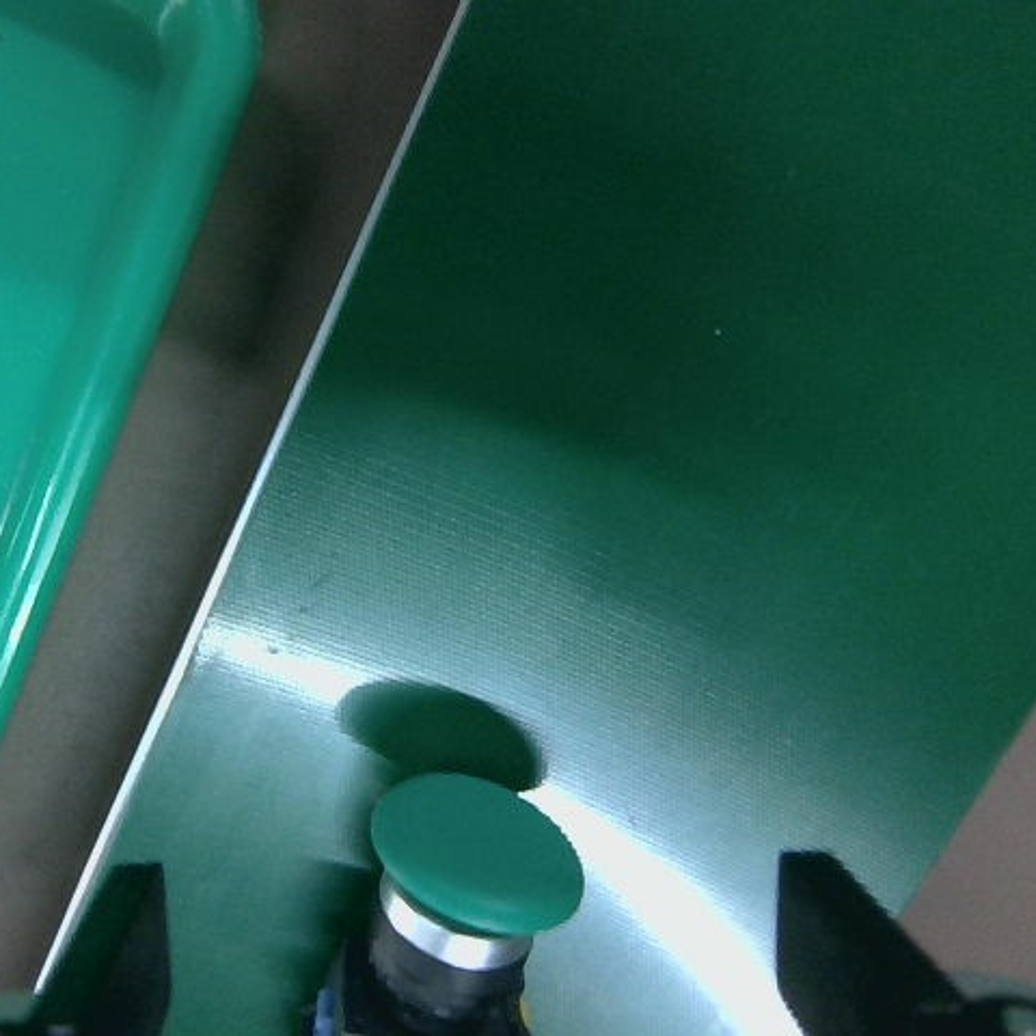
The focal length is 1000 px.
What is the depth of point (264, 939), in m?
0.194
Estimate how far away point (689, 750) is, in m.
0.188
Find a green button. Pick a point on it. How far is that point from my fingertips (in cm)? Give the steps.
Where the fingertips would meet: at (464, 879), depth ≈ 16.0 cm
Green button: at (465, 847), depth ≈ 17.2 cm
Forward = object depth - fingertip depth = 17.2 - 16.0 = 1.2 cm
Right of the fingertips ≈ 0.1 cm
Down from the fingertips ≈ -0.1 cm
Straight-line distance = √(forward² + right² + down²) = √(1.2² + 0.1² + (-0.1)²) = 1.2 cm
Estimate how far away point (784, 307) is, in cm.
16.8
